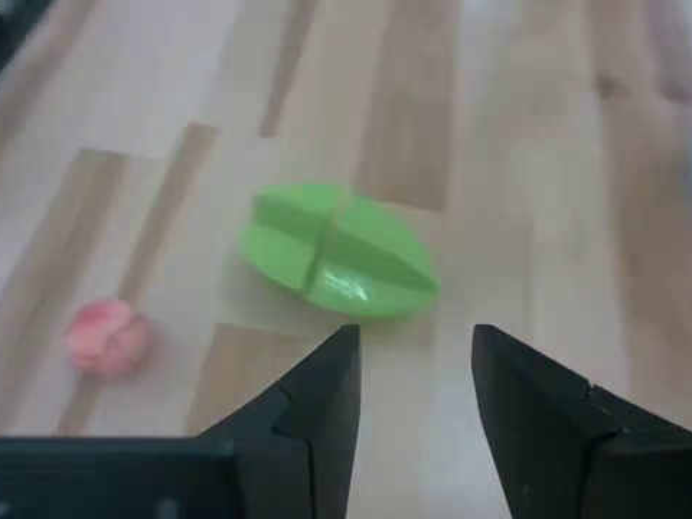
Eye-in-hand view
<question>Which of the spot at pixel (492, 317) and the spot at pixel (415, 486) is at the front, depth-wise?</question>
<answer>spot at pixel (415, 486)</answer>
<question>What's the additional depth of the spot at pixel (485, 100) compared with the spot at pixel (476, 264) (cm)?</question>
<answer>5.0</answer>
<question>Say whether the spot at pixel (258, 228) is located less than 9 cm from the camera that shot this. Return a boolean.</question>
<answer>False</answer>
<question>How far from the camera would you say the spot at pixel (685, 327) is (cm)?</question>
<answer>20.7</answer>
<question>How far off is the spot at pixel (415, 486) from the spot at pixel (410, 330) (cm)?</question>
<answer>6.0</answer>
